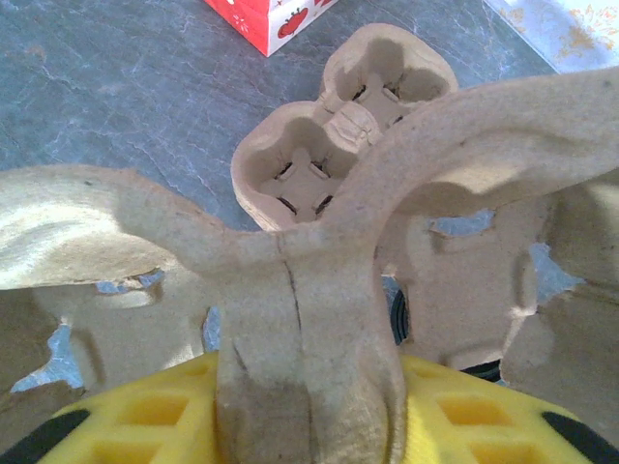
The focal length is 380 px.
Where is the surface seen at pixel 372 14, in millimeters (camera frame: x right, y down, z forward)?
(66, -239, 419)

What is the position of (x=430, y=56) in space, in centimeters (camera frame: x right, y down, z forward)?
(10.2, -15.0, 32.8)

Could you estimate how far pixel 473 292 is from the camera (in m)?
0.107

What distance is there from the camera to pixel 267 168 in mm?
310

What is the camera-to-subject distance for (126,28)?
371 millimetres

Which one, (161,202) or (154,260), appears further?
(154,260)

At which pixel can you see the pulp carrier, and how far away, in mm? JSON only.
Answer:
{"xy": [464, 127], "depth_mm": 68}

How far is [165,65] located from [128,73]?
36 millimetres

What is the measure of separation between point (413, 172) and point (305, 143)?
266mm

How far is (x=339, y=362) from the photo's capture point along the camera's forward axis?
6.6 centimetres

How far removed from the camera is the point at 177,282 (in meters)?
0.108

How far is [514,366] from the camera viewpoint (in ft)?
0.377

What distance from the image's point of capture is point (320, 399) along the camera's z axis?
0.066 metres

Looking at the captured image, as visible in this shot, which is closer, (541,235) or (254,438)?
(254,438)

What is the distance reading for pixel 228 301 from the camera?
6.7 cm

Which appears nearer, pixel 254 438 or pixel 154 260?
pixel 254 438

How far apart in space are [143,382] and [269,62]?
14.57 inches

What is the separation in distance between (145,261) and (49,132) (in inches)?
12.59
